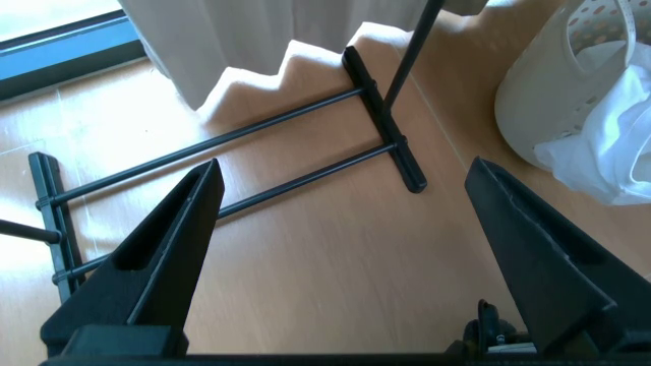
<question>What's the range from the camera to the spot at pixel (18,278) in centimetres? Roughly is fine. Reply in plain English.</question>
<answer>In this image, the depth of the spot at pixel (18,278) is roughly 67 centimetres.</answer>
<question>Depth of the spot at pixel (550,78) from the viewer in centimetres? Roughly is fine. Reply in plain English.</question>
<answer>The camera depth at the spot at pixel (550,78) is 62 centimetres.</answer>
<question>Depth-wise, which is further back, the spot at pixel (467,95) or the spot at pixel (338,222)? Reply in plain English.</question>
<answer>Given the spot at pixel (467,95) and the spot at pixel (338,222), the farther one from the lens is the spot at pixel (467,95).</answer>
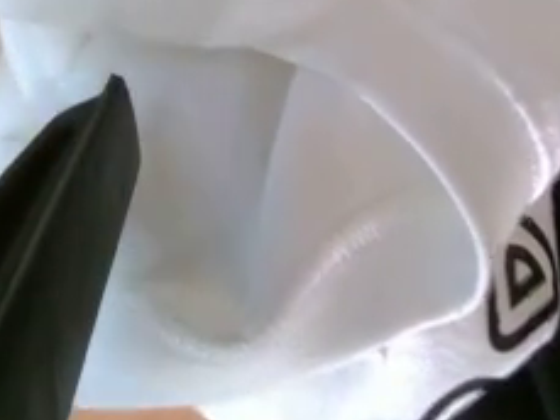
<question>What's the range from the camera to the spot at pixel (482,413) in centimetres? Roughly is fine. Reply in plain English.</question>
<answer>In this image, the depth of the spot at pixel (482,413) is roughly 24 centimetres.</answer>
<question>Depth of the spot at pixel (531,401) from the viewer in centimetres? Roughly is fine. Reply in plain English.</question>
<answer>The camera depth at the spot at pixel (531,401) is 24 centimetres.</answer>
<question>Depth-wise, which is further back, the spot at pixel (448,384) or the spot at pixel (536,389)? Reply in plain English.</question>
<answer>Given the spot at pixel (448,384) and the spot at pixel (536,389), the farther one from the lens is the spot at pixel (536,389).</answer>
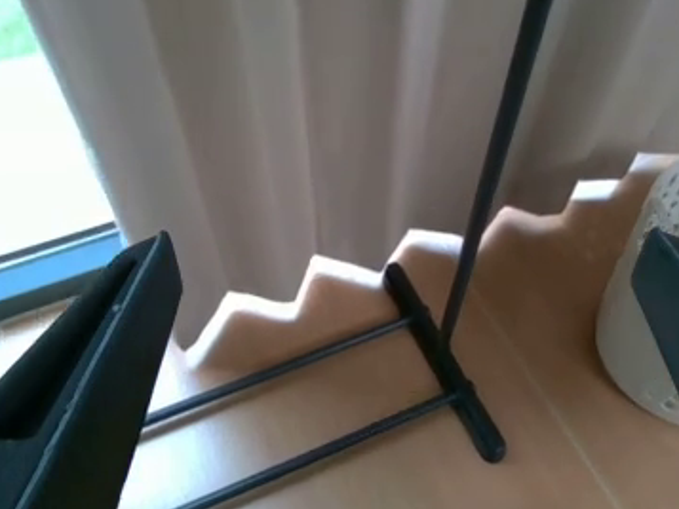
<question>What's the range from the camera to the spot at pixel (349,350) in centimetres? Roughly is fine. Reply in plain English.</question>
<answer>In this image, the depth of the spot at pixel (349,350) is roughly 112 centimetres.</answer>
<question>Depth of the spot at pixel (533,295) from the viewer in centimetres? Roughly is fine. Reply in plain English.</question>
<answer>The camera depth at the spot at pixel (533,295) is 120 centimetres.</answer>
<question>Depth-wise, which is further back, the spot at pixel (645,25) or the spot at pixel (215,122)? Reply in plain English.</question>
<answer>Given the spot at pixel (645,25) and the spot at pixel (215,122), the farther one from the lens is the spot at pixel (645,25).</answer>
